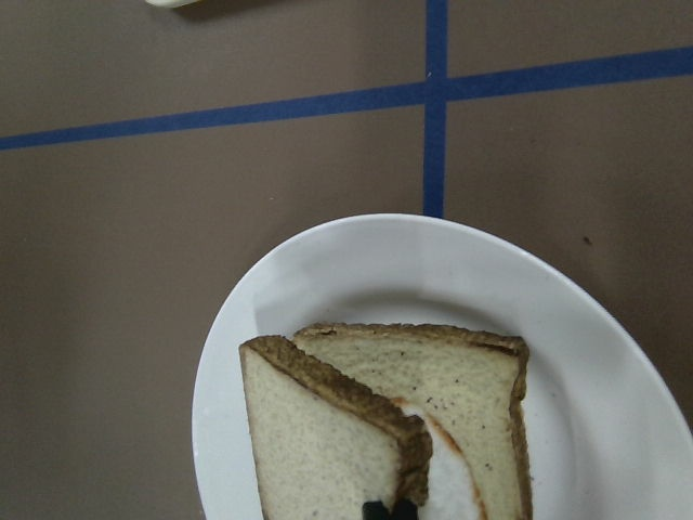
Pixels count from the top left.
closer to camera: the spot at (x=312, y=208) or the spot at (x=485, y=256)?
The spot at (x=485, y=256)
Calculate the distance from the spot at (x=312, y=208) to the spot at (x=626, y=269).
14.7 centimeters
What's the range from the camera to the spot at (x=123, y=117)?
33.0 centimeters
I need the actual distance from the spot at (x=485, y=256) to the spot at (x=123, y=117), not the on-screen one.
26.3 centimeters
